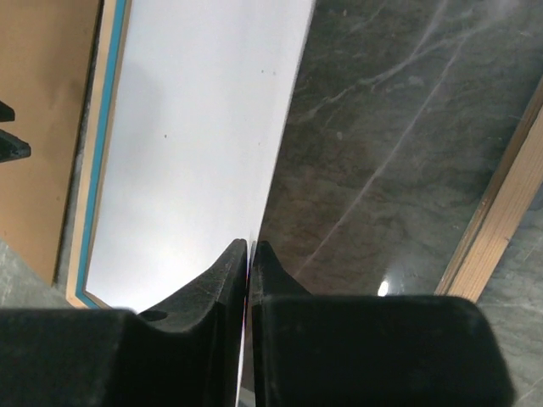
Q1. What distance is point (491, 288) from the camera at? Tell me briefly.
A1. Point (491, 288) sits about 20.9 centimeters away.

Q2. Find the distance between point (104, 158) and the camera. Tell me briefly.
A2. About 35.1 centimeters.

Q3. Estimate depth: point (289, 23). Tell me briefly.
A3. 24.3 centimeters.

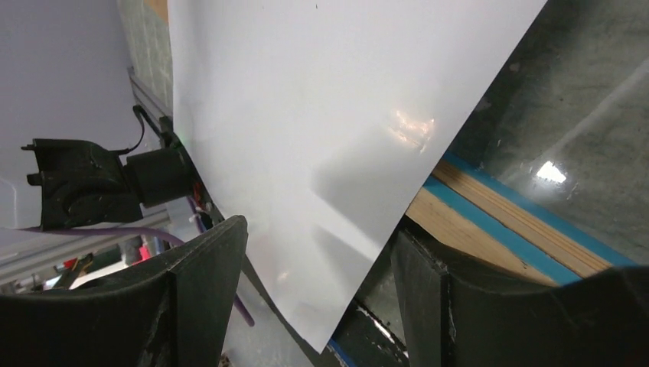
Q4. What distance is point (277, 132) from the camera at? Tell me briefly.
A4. Point (277, 132) sits about 20.1 centimeters away.

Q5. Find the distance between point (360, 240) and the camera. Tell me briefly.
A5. About 16.4 centimeters.

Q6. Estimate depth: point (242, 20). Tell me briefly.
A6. 19.8 centimeters.

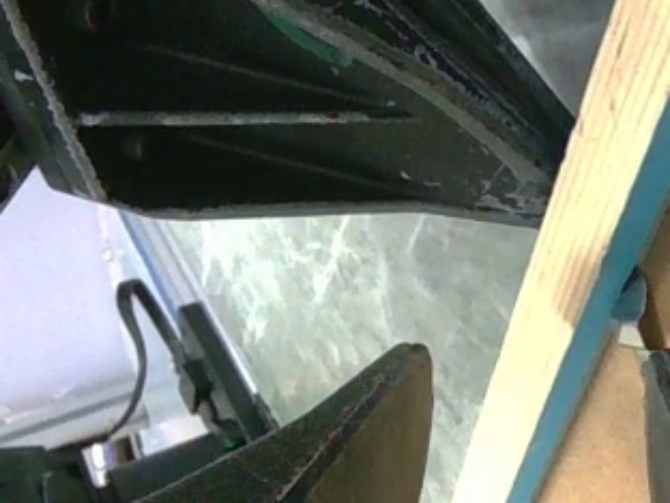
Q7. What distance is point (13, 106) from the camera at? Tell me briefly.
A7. Point (13, 106) sits about 15.0 centimeters away.

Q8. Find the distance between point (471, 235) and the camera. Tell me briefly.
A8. About 22.0 centimeters.

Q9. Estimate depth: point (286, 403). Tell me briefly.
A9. 42.0 centimeters.

